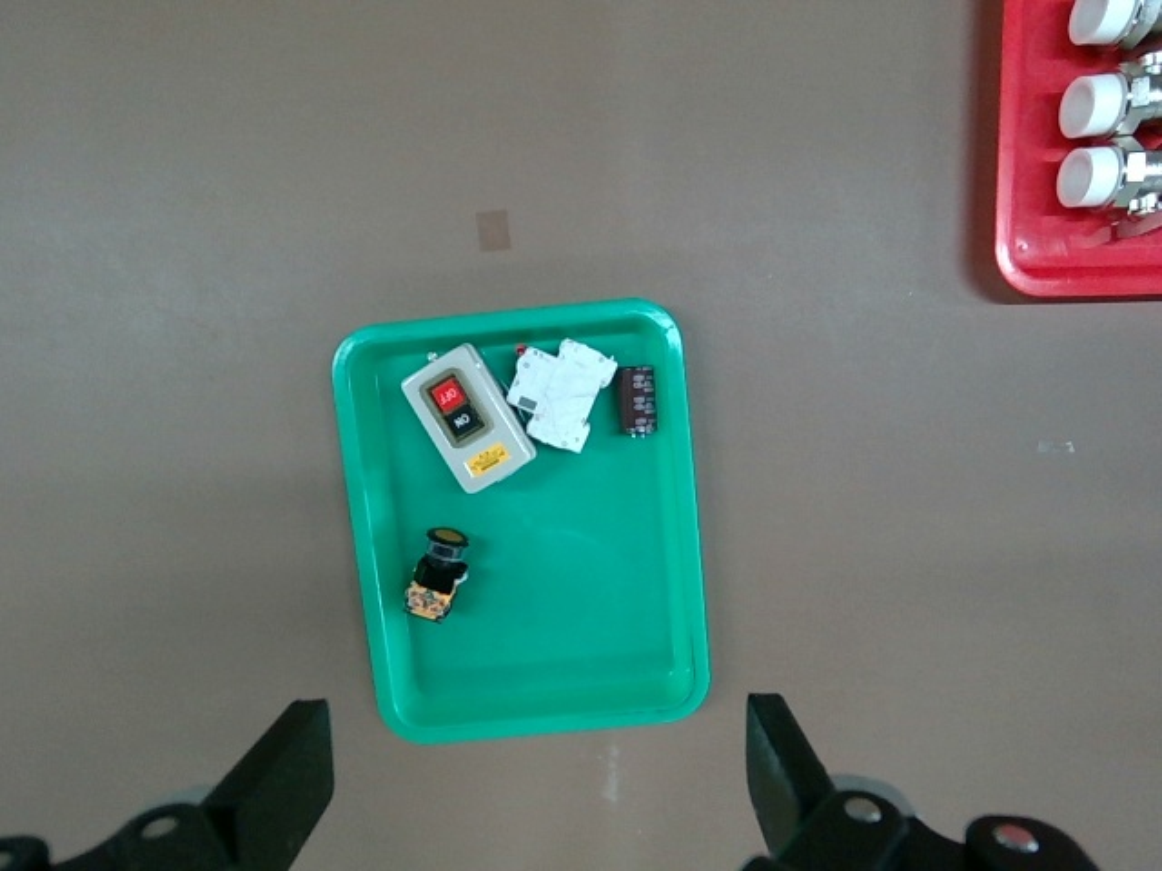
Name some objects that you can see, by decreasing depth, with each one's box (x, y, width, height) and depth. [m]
- green plastic tray: [332, 299, 378, 443], 0.570 m
- red plastic tray: [995, 0, 167, 299], 0.532 m
- black capacitor: [617, 367, 40, 70], 0.522 m
- white circuit breaker: [507, 339, 110, 113], 0.516 m
- metal valve with white cap: [1057, 136, 105, 100], 0.489 m
- metal valve with white cap: [1059, 53, 103, 85], 0.486 m

